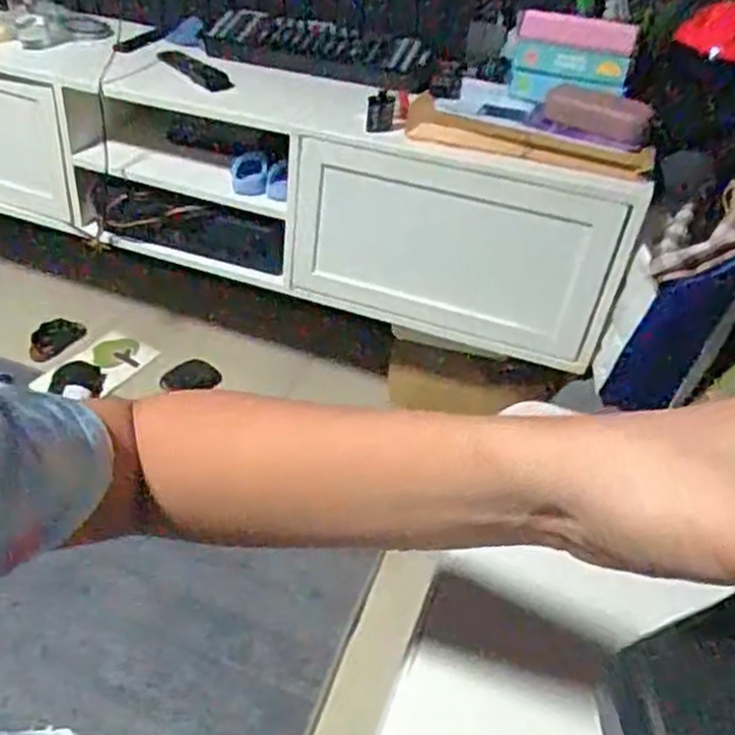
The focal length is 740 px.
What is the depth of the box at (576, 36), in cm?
124.0
